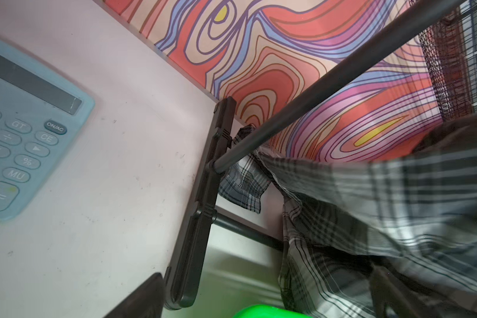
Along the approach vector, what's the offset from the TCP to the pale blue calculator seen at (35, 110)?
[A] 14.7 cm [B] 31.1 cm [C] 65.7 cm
A
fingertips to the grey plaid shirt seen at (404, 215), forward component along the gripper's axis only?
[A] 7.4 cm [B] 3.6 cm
A
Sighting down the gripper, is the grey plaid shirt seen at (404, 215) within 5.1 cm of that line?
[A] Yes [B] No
B
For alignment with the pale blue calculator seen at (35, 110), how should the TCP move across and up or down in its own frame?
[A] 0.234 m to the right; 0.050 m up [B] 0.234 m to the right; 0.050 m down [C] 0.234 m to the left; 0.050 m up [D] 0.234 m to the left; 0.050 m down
C
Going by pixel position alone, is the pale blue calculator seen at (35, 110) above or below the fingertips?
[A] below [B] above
B
